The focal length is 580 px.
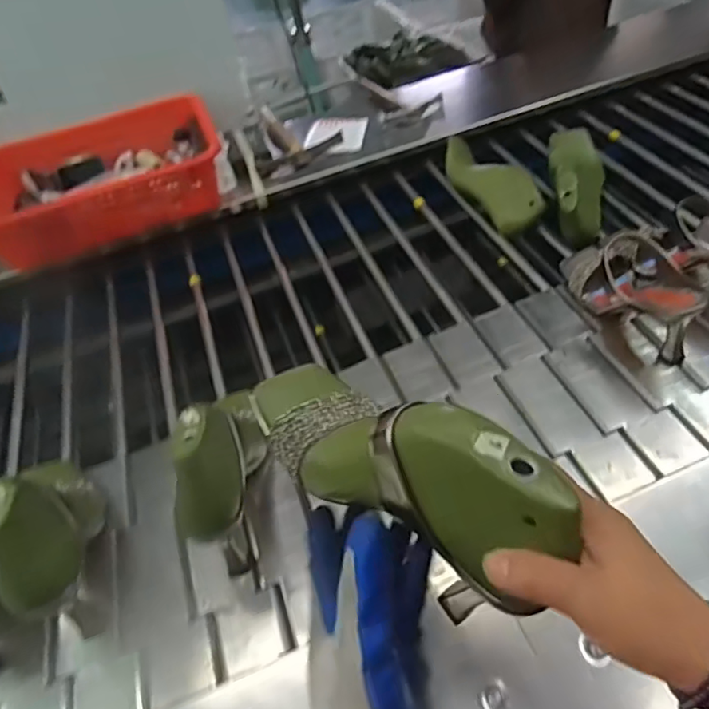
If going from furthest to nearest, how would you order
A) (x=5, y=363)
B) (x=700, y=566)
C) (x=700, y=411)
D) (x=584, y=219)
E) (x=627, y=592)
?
(x=5, y=363) > (x=584, y=219) > (x=700, y=411) > (x=700, y=566) > (x=627, y=592)

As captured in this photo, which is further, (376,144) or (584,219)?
(376,144)

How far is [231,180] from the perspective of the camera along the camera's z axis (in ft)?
3.376

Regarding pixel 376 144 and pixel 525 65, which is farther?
pixel 525 65

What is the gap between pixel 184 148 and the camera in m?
1.133

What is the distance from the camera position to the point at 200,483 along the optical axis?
49.3 centimetres

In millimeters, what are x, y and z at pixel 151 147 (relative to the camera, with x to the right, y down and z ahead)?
(-384, -394, 1118)

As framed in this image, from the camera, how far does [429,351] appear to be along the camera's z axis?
0.736 metres

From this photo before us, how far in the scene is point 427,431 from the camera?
0.309 m

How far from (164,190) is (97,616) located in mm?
623

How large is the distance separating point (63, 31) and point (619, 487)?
3.747ft

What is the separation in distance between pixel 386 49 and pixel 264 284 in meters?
1.884

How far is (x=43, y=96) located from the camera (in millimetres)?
1062

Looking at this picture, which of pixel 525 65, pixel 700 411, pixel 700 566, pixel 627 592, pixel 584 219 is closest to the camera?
pixel 627 592

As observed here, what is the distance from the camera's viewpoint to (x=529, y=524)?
27.6 cm

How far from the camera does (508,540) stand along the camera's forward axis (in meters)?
0.286

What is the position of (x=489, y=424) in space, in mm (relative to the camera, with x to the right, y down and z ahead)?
(72, 37, 301)

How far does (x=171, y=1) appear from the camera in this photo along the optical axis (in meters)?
1.077

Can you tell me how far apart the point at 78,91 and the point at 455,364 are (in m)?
0.882

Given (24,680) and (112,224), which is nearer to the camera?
(24,680)

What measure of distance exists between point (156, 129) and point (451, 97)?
50.41 inches

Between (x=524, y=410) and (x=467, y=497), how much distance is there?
14.76 inches

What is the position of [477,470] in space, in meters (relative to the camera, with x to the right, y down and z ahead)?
(0.062, 0.058, 0.286)
